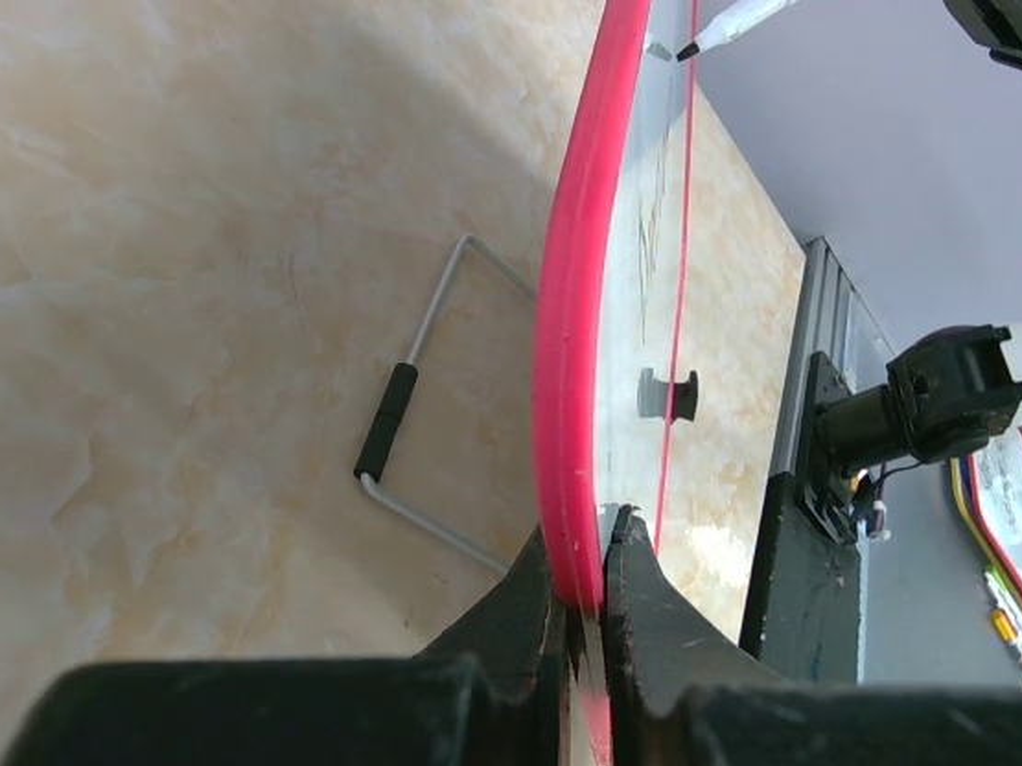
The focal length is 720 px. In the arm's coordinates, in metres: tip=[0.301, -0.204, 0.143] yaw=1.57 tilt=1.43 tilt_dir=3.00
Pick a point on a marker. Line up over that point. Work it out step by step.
Marker: pixel (719, 35)
Spot straight below the gripper: (309, 640)
Gap right in the image ≈ 0.019 m
Gap up in the image ≈ 0.154 m
Image right, in the arm's axes = (cos(yaw), sin(yaw)) = (cos(1.57), sin(1.57)) = (0.001, 1.000)
Image up, in the arm's axes = (-sin(yaw), cos(yaw)) = (-1.000, 0.001)
Move = gap right × image right + gap up × image up = 0.019 × (0.001, 1.000) + 0.154 × (-1.000, 0.001) = (-0.154, 0.019) m
Goal = tip + move = (0.301, -0.204) + (-0.154, 0.019) = (0.147, -0.185) m
Distance to move = √((-0.154)² + 0.019²) = 0.155 m
Lined up before the move (within 0.02 m)? 0.155 ≥ 0.02, so no
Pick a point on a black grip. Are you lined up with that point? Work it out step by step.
Black grip: pixel (380, 441)
Spot straight below the gripper: (309, 640)
Gap right in the image ≈ 0.010 m
Gap up in the image ≈ 0.075 m
Image right, in the arm's axes = (cos(yaw), sin(yaw)) = (cos(1.57), sin(1.57)) = (0.001, 1.000)
Image up, in the arm's axes = (-sin(yaw), cos(yaw)) = (-1.000, 0.001)
Move = gap right × image right + gap up × image up = 0.010 × (0.001, 1.000) + 0.075 × (-1.000, 0.001) = (-0.075, 0.010) m
Goal = tip + move = (0.301, -0.204) + (-0.075, 0.010) = (0.226, -0.194) m
Distance to move = √((-0.075)² + 0.010²) = 0.076 m
Lined up (within 0.02 m)? 0.076 ≥ 0.02, so no
